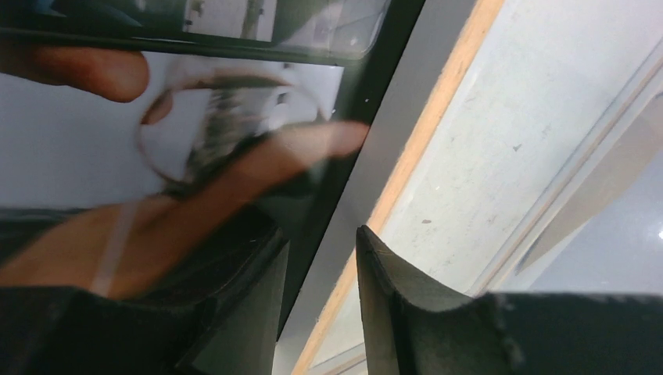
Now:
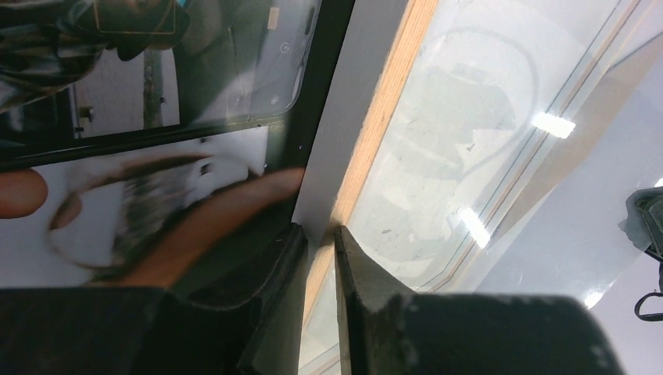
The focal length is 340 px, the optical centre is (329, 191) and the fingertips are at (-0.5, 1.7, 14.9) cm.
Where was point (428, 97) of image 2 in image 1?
[490, 75]
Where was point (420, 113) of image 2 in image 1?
[478, 92]
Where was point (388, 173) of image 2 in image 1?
[440, 153]
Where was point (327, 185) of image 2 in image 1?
[386, 151]
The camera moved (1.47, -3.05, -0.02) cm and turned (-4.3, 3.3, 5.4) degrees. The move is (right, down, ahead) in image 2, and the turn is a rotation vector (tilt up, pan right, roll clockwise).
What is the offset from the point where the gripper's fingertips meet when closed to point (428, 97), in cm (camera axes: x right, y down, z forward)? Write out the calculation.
Match in image 1: (490, 75)
Lens distortion: small
With the camera's turn undone = (490, 75) rotated by (4.3, -3.3, -5.4) degrees = (458, 35)
Parallax in y = 35 - 97 = -62 px
Pixels from centre = 35 - 191 = -156 px
Depth = (focal length * move down - pixels from centre * move ahead) / parallax = (340 * (-3.05) - (-156) * (-0.02)) / (-62) = (-1037 - 3.12) / (-62) = -1040.12 / (-62) = 16.8 cm
Right of the camera = (x - centre x) * depth / focal length = (428 - 329) * 16.8 / 340 = 4.9 cm
Down from the camera = (y - centre y) * depth / focal length = (97 - 191) * 16.8 / 340 = -4.6 cm
From the fingertips = (right, down, depth) - fingertips = (4.9, -4.6, 16.8) - (-0.5, 1.7, 14.9) = (5.4, -6.3, 1.9) cm
Between the fingers? no
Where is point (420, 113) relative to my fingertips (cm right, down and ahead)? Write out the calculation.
Match in image 1: (478, 92)
Lens distortion: small
With the camera's turn undone = (478, 92) rotated by (4.3, -3.3, -5.4) degrees = (448, 53)
Parallax in y = 53 - 113 = -60 px
Pixels from centre = 53 - 191 = -138 px
Depth = (focal length * move down - pixels from centre * move ahead) / parallax = (340 * (-3.05) - (-138) * (-0.02)) / (-60) = (-1037 - 2.76) / (-60) = -1039.76 / (-60) = 17.3 cm
Right of the camera = (x - centre x) * depth / focal length = (420 - 329) * 17.3 / 340 = 4.6 cm
Down from the camera = (y - centre y) * depth / focal length = (113 - 191) * 17.3 / 340 = -4.0 cm
From the fingertips = (right, down, depth) - fingertips = (4.6, -4.0, 17.3) - (-0.5, 1.7, 14.9) = (5.1, -5.7, 2.4) cm
Between the fingers? no
